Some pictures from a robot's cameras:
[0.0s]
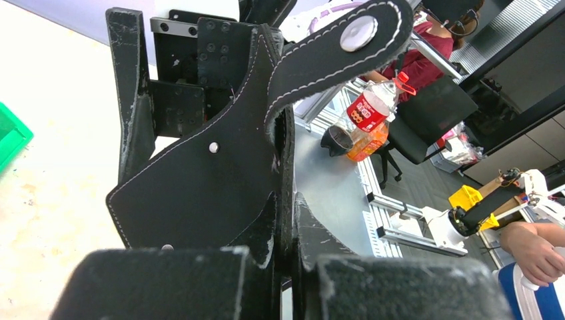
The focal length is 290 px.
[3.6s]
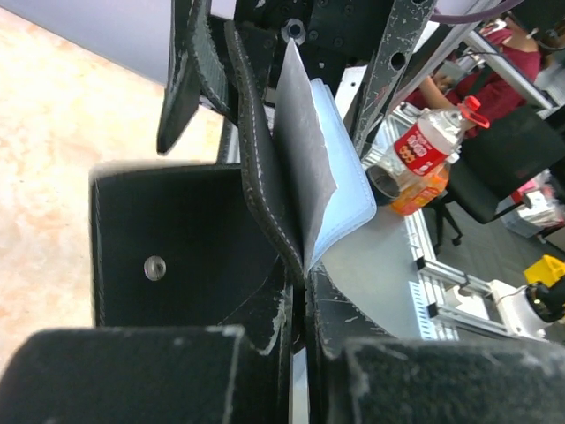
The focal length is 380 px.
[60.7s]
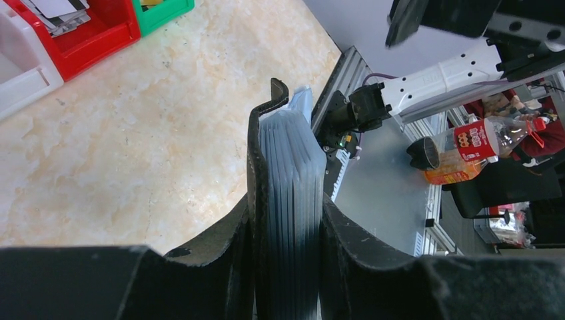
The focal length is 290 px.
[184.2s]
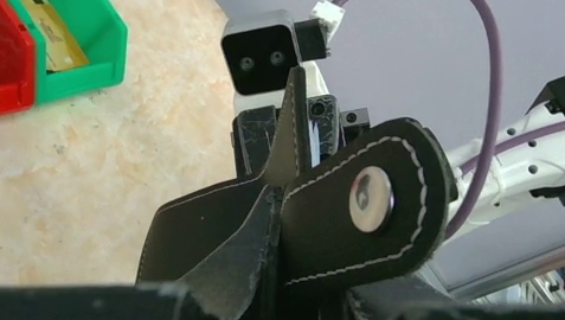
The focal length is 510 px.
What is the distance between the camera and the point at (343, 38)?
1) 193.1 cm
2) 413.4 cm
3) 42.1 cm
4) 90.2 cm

4

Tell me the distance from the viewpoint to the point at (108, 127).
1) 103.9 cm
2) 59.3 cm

2

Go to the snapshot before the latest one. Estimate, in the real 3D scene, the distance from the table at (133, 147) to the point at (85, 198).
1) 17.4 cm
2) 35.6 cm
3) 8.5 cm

3

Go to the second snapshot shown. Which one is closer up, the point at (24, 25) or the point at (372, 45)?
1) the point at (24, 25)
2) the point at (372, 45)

2

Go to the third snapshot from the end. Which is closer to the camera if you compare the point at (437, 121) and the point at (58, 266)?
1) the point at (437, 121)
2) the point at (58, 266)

2

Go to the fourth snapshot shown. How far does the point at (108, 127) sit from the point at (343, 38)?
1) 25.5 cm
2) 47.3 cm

2

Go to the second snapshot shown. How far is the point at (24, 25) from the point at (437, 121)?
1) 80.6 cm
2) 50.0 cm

1

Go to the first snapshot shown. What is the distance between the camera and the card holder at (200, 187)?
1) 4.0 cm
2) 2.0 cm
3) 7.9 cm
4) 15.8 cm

4

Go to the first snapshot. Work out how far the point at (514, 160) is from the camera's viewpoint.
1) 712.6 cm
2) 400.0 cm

2

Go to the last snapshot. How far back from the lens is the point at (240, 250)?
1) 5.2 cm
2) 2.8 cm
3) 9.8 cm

3

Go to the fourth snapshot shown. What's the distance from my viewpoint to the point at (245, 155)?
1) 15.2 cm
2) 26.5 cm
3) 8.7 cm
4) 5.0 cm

2

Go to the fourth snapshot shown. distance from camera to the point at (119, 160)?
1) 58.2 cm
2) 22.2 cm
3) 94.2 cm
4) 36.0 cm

1

